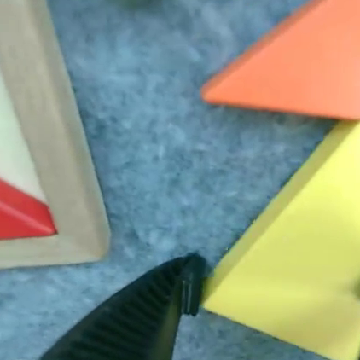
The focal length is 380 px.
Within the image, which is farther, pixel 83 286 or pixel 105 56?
pixel 83 286

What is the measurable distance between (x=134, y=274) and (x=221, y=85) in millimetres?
66

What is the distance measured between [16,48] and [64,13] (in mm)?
12

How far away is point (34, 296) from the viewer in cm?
12.2

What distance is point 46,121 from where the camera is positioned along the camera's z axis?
0.273ft

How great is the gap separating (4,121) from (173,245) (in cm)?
5.3

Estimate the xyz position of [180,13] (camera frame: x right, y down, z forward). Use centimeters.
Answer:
(0.0, -3.4, 7.9)

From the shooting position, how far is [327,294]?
0.354ft

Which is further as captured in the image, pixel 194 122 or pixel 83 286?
pixel 83 286

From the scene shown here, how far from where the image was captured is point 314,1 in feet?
0.237

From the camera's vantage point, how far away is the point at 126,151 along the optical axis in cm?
9.6

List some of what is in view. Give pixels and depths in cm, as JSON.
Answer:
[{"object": "wooden tray", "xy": [51, 148], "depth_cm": 8.6}, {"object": "yellow triangle", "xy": [308, 258], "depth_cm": 10.2}]

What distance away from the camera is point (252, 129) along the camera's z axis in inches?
3.60

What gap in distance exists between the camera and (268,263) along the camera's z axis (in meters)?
0.103

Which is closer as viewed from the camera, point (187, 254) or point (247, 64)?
point (247, 64)

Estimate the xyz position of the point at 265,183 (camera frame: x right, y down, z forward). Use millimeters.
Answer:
(22, 1, 99)

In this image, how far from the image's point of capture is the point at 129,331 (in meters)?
0.087

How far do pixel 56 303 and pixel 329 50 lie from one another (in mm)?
105
